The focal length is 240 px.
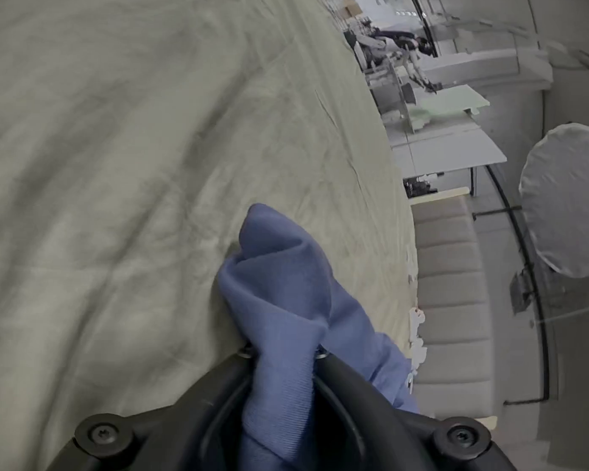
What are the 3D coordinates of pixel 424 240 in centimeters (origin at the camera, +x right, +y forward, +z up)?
(65.8, 111.7, -2.7)

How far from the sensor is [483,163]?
86.34 inches

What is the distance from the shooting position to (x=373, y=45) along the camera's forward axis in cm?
288.5

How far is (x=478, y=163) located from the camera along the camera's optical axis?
7.380ft

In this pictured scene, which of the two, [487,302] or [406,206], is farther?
[406,206]

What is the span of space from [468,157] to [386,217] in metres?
2.876

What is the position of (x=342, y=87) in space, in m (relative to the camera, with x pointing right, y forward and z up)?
(0.087, 0.371, 0.261)

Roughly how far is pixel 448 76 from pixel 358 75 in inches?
225.63

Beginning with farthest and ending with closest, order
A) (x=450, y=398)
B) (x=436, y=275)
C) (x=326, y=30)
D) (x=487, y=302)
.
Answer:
1. (x=436, y=275)
2. (x=487, y=302)
3. (x=450, y=398)
4. (x=326, y=30)

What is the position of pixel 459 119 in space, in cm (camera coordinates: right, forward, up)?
(275.7, 309.7, 190.1)

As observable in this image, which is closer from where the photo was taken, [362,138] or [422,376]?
[362,138]

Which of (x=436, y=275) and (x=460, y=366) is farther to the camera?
(x=436, y=275)

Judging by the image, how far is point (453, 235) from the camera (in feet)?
3.399

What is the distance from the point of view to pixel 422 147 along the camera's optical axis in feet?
9.859

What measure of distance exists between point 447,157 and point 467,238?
2.196 meters

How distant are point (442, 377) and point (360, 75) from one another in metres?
1.124

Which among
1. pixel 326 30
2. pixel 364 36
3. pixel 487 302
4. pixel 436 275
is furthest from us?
pixel 364 36

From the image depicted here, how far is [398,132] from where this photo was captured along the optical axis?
365.5cm

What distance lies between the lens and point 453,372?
2.324ft

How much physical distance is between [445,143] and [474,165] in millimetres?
736

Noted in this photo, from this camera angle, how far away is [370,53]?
3.194 metres

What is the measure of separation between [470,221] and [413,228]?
1.042ft

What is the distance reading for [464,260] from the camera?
3.083 feet
